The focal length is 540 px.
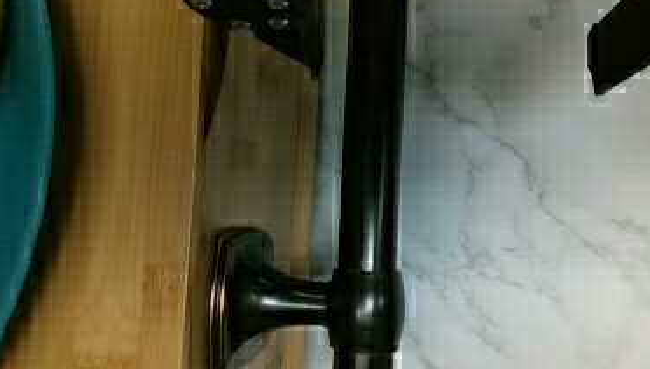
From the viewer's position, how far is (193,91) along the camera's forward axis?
0.543 ft

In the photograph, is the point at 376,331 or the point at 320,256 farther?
the point at 320,256

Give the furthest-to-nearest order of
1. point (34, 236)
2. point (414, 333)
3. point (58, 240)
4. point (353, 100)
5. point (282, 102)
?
point (414, 333), point (282, 102), point (353, 100), point (58, 240), point (34, 236)

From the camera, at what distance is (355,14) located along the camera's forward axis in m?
0.196

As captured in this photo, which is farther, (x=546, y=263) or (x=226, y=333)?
(x=546, y=263)

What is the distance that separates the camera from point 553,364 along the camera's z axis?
0.252 meters

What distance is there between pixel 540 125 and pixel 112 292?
0.669ft

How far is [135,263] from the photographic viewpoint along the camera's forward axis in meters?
0.166

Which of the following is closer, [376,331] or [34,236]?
[34,236]

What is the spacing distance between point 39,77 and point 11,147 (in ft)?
0.086

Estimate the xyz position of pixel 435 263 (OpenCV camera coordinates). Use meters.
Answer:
(0.056, 0.040, 0.270)

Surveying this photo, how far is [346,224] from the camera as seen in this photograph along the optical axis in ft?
0.629

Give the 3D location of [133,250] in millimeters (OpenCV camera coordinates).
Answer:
(-58, 20, 166)

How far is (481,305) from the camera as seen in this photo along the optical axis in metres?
0.263

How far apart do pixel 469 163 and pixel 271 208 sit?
0.104 meters

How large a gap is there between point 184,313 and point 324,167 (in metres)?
0.141

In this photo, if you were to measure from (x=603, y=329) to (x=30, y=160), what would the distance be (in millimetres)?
243

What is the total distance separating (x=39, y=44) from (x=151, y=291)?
0.076m

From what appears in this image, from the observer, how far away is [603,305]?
0.248 m

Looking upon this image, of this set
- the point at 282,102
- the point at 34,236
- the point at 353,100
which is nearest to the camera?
the point at 34,236

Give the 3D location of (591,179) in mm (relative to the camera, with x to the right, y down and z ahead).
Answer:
(127, -3, 253)

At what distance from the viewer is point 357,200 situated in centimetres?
19.0

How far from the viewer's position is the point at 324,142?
0.289 meters
